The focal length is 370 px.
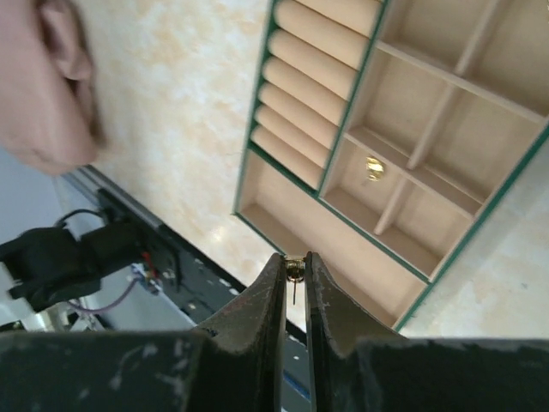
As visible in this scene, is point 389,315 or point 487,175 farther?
point 389,315

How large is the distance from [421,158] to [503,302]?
3.71 inches

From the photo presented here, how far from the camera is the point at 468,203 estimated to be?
0.567 ft

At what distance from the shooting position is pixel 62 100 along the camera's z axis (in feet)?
1.433

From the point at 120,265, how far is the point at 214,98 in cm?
29.1

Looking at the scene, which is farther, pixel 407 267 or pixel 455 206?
pixel 407 267

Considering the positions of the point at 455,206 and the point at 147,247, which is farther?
the point at 147,247

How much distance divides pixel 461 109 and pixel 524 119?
0.092ft

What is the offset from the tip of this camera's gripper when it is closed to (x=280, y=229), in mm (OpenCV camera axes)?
(-4, -3, 146)

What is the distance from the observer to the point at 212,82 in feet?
0.993

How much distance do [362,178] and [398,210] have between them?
0.029m

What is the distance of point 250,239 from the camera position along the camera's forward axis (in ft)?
1.138

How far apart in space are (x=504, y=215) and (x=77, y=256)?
44.5 centimetres

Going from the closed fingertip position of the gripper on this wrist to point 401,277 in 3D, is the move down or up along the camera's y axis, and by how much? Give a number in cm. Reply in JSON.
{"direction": "down", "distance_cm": 2.6}

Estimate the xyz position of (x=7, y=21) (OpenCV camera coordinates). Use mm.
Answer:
(-272, -189, 402)

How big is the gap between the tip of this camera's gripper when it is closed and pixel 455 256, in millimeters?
88

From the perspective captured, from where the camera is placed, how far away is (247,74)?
27.0 cm

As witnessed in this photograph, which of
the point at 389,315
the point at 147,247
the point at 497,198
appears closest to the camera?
the point at 497,198

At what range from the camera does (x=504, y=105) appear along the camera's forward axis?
145 millimetres

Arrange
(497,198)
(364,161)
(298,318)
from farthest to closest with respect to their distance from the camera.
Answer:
(298,318), (364,161), (497,198)

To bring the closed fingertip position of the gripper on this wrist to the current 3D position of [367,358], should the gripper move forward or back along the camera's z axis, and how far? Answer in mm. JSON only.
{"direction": "back", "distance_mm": 112}

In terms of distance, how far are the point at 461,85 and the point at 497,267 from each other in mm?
101

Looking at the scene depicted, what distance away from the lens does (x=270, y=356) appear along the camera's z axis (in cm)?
8.6

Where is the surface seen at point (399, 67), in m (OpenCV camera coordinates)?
(0.064, -0.071, 0.185)

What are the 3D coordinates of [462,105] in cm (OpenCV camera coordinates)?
(9.0, -4.8, 16.9)

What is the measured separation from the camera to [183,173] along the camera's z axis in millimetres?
390

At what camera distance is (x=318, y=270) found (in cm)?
11.7
